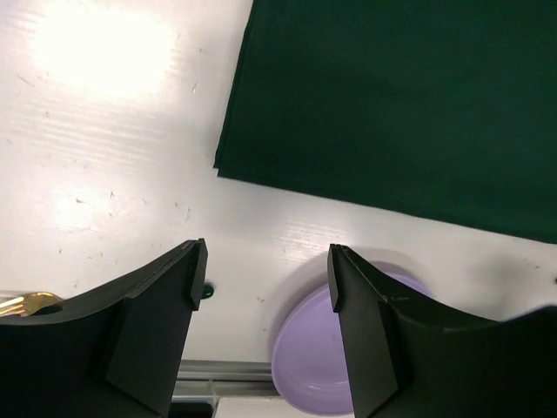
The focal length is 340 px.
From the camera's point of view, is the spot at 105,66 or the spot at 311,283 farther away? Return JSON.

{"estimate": "spot at 311,283"}

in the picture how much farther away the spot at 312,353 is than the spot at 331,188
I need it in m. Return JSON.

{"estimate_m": 0.082}

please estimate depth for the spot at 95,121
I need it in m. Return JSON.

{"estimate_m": 0.255}

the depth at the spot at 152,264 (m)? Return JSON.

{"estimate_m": 0.115}

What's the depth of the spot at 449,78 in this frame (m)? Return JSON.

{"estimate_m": 0.296}

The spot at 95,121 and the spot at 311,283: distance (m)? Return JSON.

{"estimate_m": 0.245}

